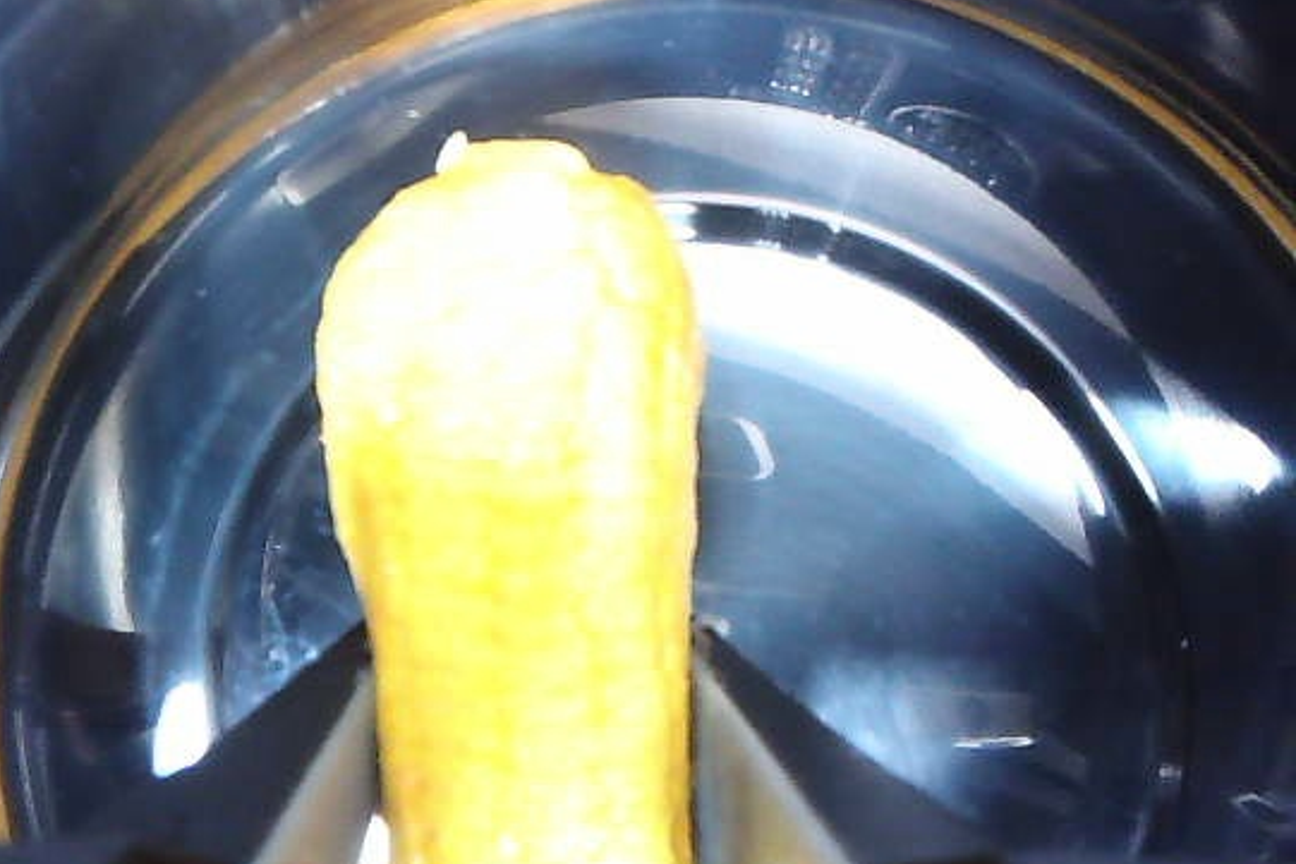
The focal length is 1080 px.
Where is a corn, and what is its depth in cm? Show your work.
Position in the image: (516, 585)
Opposite edges: (356, 580), (691, 573)
Size in the image = √((691 - 356)² + (580 - 573)²) = 335 px
Actual size ≈ 3.3 cm
Depth = focal length × actual size / size in the image = 1080 × 3.3 / 335 = 10.6 cm
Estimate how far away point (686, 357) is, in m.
0.10
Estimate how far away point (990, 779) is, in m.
0.17
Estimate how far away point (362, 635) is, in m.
0.12
